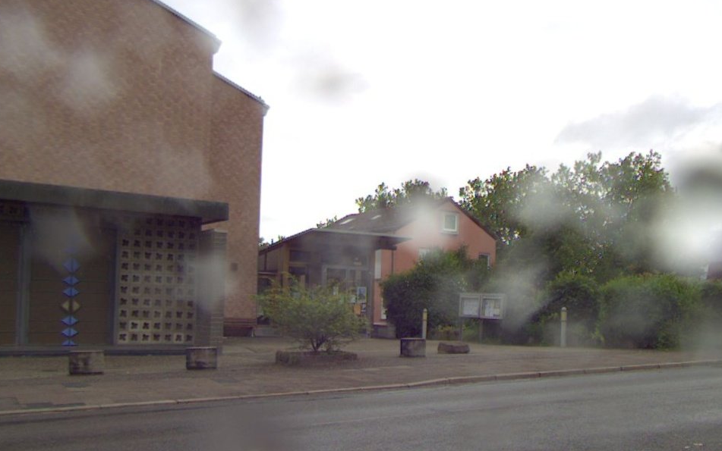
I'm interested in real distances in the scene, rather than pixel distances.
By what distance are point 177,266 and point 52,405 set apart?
34.8ft

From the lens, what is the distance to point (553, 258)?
49.0 m

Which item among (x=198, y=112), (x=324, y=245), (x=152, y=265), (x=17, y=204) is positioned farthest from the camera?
(x=324, y=245)

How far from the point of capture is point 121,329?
64.9 feet

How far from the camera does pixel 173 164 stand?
24.6 m

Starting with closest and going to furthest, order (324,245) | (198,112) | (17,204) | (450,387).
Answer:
(450,387)
(17,204)
(198,112)
(324,245)

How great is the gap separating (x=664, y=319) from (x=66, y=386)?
659 inches

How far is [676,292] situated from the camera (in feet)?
71.8

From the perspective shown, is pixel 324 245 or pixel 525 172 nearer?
pixel 324 245

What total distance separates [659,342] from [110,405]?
16.1m

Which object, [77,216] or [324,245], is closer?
[77,216]

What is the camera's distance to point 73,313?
19.4 m

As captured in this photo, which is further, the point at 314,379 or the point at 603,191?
the point at 603,191

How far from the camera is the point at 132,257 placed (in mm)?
20123

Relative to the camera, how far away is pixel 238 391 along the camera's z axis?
11636 millimetres

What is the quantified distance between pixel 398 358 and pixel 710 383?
6.26m

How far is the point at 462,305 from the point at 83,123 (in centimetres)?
1400

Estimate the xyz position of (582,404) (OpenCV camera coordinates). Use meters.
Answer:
(2.90, 2.26, 9.62)

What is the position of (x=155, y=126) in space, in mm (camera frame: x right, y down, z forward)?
(-6593, -3029, 24353)

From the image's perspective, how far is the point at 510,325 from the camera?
24.7 meters

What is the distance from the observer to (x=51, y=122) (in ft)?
74.4

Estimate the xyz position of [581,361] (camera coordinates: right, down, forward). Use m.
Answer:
(4.77, 2.82, 15.90)

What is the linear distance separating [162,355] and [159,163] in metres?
8.79
